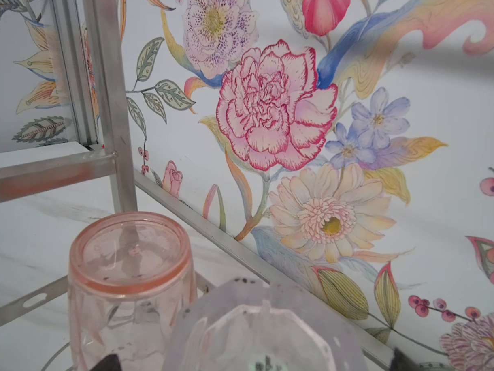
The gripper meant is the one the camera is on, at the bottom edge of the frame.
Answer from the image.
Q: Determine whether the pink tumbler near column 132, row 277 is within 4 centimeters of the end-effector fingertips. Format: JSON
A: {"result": false}
